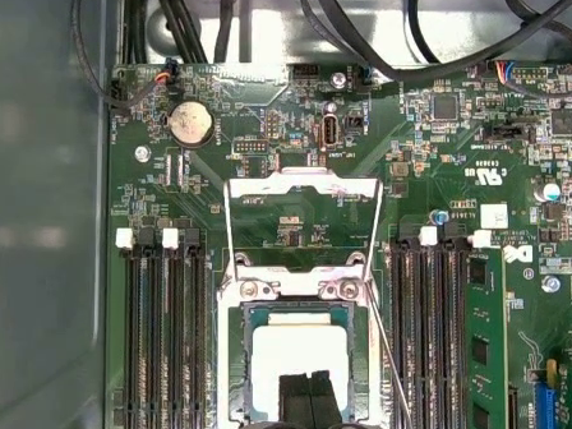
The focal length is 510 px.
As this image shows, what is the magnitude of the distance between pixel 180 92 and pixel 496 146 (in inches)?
6.12

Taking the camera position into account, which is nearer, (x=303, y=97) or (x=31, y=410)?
(x=31, y=410)

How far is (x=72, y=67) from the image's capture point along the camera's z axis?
203mm

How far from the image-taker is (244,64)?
244mm

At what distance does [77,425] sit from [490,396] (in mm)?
175

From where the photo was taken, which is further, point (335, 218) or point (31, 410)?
point (335, 218)

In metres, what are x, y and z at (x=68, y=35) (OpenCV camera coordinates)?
(-0.088, -0.072, 0.199)

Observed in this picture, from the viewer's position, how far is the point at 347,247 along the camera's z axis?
0.796 ft

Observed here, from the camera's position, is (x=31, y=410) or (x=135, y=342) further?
(x=135, y=342)

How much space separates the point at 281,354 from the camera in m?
0.232

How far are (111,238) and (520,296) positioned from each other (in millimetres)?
196

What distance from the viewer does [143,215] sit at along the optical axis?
0.241 meters

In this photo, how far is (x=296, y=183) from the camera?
0.241 meters

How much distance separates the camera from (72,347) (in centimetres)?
20.7

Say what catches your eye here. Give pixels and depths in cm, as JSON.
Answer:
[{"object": "cpu cover", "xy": [300, 180], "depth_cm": 24.1}]

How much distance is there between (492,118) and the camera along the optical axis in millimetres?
246

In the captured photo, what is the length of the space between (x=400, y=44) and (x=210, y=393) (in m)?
0.197

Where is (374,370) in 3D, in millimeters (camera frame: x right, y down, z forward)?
(41, 73, 240)
